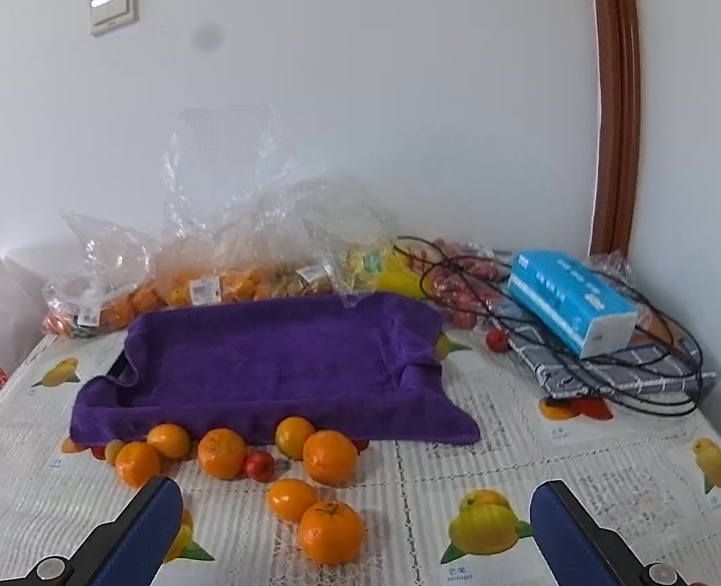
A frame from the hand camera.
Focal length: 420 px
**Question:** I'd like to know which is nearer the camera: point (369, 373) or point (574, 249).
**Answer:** point (369, 373)

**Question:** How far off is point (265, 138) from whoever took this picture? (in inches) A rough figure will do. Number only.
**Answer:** 20

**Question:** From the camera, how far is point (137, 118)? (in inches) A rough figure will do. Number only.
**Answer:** 23

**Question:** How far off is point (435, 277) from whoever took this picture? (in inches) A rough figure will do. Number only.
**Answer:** 22

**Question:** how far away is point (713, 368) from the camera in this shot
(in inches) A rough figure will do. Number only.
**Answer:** 16

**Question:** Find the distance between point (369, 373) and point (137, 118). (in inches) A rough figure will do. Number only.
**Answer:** 22

